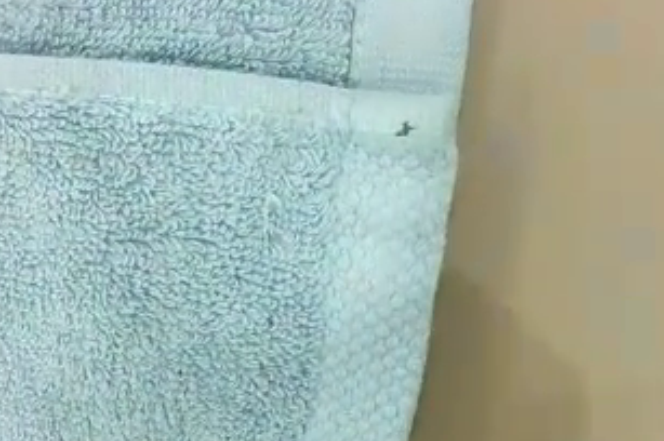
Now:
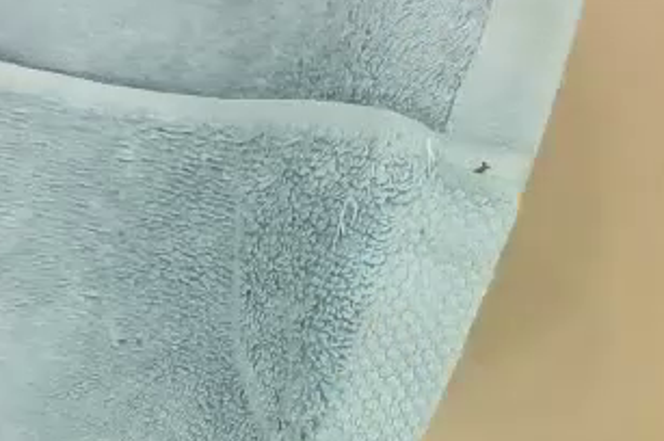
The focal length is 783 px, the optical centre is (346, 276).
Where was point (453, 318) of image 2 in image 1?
moved
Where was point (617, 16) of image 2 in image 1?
out of view
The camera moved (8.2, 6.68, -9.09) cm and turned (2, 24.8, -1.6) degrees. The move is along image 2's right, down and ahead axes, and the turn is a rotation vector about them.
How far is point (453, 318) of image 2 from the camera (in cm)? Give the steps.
Same point in image 1: it moved, so can't triangulate
Depth ≈ 14.5 cm
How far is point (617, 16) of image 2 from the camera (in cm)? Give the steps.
Same point in image 1: out of view, so can't triangulate
Depth ≈ 29.0 cm
